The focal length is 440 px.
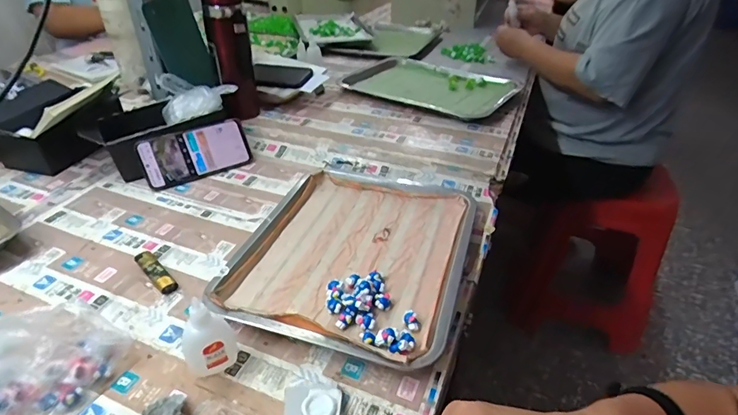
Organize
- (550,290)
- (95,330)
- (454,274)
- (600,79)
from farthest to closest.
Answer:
(550,290), (600,79), (454,274), (95,330)

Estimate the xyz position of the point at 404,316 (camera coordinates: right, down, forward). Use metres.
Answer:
(0.037, 0.115, 0.459)

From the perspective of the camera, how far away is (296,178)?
0.688 m

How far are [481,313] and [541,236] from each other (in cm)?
32.2

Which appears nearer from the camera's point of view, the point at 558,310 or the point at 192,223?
the point at 192,223

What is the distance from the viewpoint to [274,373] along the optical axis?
416 mm

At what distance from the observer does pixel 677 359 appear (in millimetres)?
1156

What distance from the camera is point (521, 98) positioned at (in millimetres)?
859

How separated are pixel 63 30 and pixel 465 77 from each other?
3.473 ft

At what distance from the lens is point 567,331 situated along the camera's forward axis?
126.9 cm

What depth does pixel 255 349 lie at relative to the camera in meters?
0.440

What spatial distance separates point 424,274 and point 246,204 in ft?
0.922

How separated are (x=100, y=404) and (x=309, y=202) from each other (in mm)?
343

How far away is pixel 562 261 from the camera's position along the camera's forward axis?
121.3 centimetres

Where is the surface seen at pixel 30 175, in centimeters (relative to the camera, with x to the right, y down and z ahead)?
(-53.0, -5.0, 68.3)

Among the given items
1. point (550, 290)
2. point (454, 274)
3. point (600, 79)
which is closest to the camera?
point (454, 274)

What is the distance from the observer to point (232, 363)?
421 mm

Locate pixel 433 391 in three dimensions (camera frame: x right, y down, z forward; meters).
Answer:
(0.060, 0.170, 0.402)

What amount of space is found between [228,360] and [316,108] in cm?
54.3

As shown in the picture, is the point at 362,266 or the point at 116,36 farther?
the point at 116,36

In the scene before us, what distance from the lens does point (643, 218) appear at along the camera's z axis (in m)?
1.026

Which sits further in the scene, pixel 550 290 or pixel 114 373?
pixel 550 290

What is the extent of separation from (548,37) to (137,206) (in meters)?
0.883
